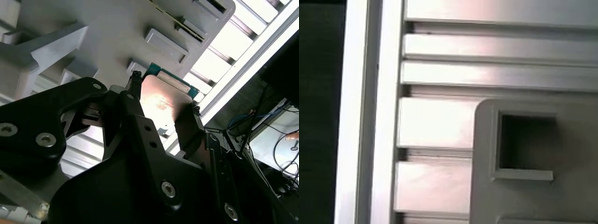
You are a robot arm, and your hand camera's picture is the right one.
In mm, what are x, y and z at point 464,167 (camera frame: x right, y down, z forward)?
(10, 35, 280)

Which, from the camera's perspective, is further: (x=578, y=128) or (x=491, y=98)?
(x=491, y=98)

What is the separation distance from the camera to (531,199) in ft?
0.859

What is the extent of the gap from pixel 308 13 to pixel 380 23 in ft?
3.367

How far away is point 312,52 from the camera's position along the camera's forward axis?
124.7 centimetres

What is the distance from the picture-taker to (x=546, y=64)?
27.9 centimetres

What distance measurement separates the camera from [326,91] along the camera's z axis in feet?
4.018

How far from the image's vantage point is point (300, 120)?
1.226m

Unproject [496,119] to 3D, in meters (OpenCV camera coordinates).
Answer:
(0.025, 0.004, 0.234)

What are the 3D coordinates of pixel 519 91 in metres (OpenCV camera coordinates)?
(0.044, -0.013, 0.281)

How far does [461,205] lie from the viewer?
27.7 cm

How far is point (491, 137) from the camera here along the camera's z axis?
0.232 meters

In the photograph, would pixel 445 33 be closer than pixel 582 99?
No

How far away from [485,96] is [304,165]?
1.009m

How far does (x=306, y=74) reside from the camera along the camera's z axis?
124.2 cm

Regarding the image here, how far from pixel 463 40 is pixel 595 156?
0.359 ft

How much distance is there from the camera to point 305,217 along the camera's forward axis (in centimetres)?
118.5

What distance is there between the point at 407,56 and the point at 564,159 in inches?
4.67

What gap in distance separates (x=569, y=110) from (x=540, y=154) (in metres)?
0.032

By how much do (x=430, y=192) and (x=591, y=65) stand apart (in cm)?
12.8
